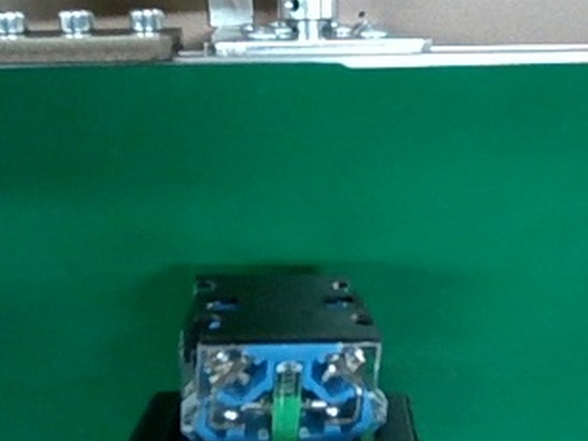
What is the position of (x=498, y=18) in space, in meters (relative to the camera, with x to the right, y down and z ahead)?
(0.064, -0.063, 0.223)

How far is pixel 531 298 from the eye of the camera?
0.18m

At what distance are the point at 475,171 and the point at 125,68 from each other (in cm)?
7.9

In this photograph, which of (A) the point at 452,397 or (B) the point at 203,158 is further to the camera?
(A) the point at 452,397

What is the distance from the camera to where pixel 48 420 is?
0.18 metres

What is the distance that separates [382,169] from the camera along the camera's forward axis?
163 mm

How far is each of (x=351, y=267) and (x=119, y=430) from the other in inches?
2.63

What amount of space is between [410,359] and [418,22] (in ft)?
0.34

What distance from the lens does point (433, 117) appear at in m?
0.16

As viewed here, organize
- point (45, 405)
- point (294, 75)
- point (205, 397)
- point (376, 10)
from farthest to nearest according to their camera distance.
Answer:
1. point (376, 10)
2. point (45, 405)
3. point (294, 75)
4. point (205, 397)

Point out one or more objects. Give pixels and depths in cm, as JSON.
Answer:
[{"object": "button", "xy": [282, 405], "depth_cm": 13.2}, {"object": "belt", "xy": [475, 261], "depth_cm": 17.2}]

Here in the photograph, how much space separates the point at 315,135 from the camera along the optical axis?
0.525 feet

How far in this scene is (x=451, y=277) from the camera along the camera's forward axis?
17.3 cm

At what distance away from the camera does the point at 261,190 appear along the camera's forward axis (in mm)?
164

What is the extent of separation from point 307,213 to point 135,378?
56 millimetres

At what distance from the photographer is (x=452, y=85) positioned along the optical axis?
0.16 metres

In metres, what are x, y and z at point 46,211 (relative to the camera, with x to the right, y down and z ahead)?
(-0.053, -0.002, 0.163)

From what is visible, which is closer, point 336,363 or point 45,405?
point 336,363
